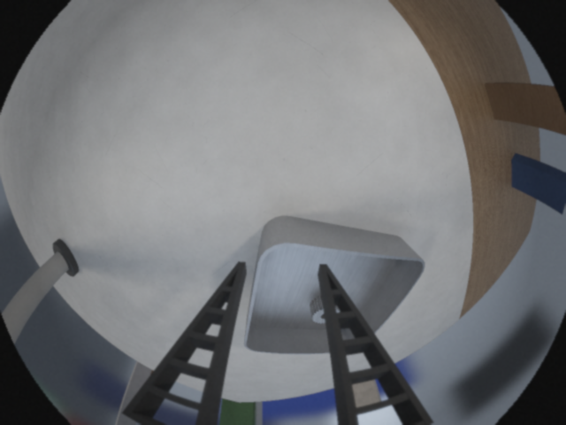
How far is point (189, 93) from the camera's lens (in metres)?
0.13

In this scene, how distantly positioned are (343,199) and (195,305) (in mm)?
253

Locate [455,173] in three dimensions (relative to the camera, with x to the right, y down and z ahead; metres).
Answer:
(0.233, -0.052, 0.171)

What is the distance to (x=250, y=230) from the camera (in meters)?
0.19

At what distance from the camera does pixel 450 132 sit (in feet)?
0.49

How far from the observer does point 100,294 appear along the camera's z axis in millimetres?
241

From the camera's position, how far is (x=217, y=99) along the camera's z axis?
13.6 centimetres

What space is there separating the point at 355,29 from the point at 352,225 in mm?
209

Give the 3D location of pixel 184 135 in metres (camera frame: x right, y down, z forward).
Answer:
(-0.092, -0.071, 0.147)

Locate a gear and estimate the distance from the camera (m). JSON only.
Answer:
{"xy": [318, 310], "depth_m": 0.210}

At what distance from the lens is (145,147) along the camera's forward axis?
0.15 meters

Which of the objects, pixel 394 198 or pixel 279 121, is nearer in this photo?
pixel 279 121

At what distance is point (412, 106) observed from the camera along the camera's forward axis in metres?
0.14

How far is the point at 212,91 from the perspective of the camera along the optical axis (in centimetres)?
13.3

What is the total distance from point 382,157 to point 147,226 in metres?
0.27

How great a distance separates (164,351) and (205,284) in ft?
1.18

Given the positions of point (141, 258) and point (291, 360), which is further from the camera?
point (291, 360)

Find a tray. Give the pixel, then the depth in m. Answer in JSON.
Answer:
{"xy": [300, 286], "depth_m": 0.219}

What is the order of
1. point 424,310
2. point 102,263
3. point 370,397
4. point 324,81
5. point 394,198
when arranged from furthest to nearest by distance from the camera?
point 370,397, point 424,310, point 102,263, point 394,198, point 324,81
